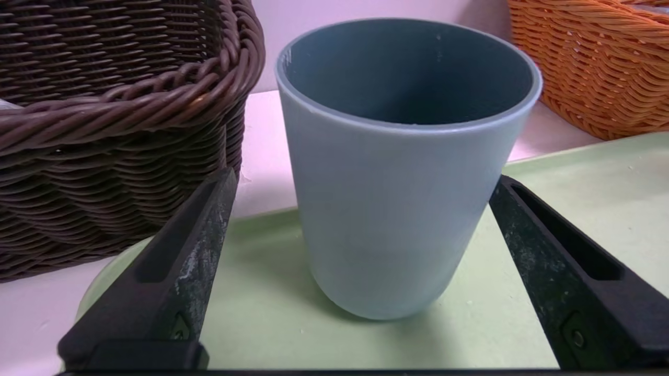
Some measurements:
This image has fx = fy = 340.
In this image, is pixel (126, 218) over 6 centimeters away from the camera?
Yes.

